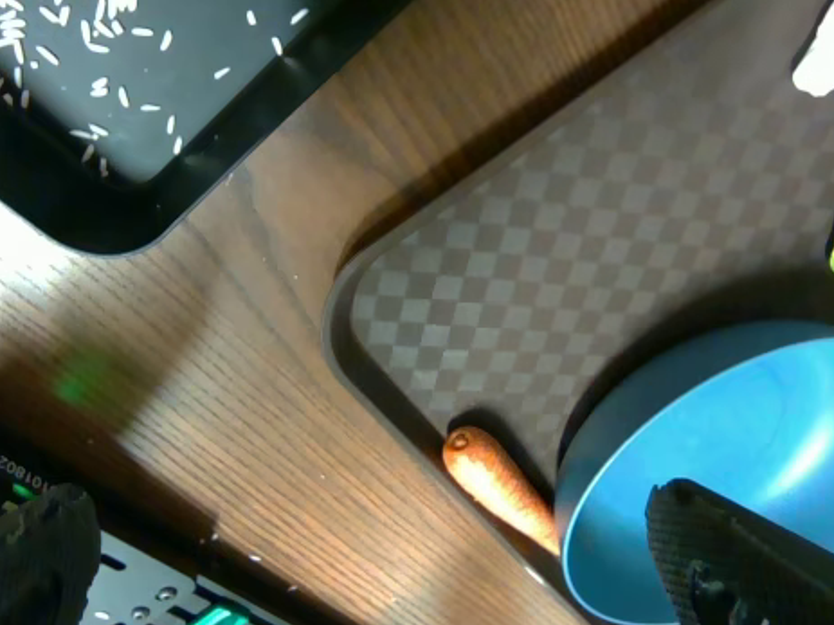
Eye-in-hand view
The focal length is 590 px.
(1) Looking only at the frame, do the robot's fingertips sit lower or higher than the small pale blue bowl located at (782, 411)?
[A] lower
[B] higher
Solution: A
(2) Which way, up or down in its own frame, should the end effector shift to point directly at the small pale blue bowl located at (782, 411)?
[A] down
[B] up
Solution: A
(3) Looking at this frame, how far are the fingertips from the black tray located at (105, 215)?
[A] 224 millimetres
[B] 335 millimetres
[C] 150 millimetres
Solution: C
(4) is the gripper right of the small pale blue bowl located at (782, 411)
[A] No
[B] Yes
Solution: A
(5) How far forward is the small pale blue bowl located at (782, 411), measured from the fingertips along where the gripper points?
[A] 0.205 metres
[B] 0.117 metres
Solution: A
